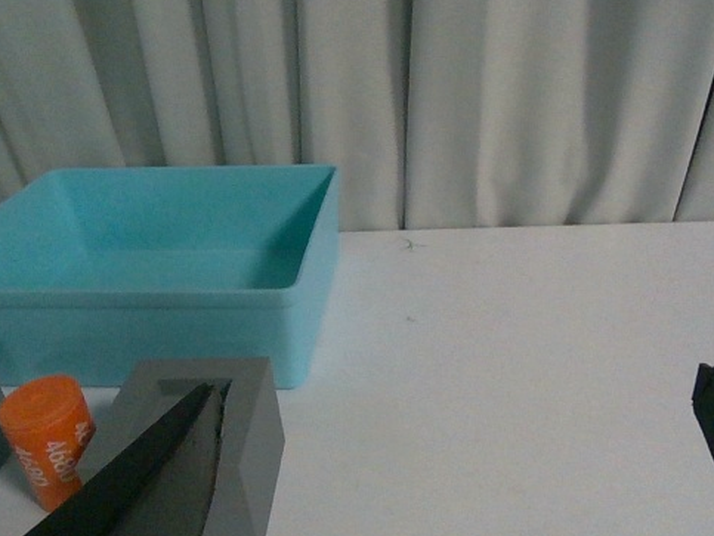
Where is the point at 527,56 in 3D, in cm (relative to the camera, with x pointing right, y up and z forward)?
(17.3, 21.6, 58.7)

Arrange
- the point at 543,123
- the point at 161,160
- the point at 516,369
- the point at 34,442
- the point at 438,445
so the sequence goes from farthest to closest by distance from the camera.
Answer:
the point at 161,160, the point at 543,123, the point at 516,369, the point at 438,445, the point at 34,442

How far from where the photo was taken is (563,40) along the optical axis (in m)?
0.575

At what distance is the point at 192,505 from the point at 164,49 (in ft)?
1.887

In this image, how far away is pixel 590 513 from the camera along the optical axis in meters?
0.373

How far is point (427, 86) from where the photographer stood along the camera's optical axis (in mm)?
593

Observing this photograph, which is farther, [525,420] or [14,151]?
[14,151]

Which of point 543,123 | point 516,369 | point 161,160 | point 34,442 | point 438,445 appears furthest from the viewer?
point 161,160

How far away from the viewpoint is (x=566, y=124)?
62.7cm

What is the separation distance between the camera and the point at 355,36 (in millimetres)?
578

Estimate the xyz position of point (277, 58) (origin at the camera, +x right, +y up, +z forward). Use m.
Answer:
(-0.079, 0.210, 0.587)

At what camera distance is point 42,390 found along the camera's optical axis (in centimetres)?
37.9

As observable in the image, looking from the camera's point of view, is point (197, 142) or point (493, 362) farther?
point (197, 142)

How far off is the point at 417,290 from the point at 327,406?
0.584 feet

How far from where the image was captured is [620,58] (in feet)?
1.892

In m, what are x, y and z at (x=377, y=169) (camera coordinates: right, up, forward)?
(0.024, 0.112, 0.664)

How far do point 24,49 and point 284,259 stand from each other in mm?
329

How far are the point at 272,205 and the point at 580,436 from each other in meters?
0.386

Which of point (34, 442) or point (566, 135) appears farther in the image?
point (566, 135)

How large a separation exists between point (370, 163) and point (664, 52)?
1.053ft

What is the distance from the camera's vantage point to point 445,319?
553mm

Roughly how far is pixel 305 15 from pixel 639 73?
33.9cm

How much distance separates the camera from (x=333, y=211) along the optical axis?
1.941 ft
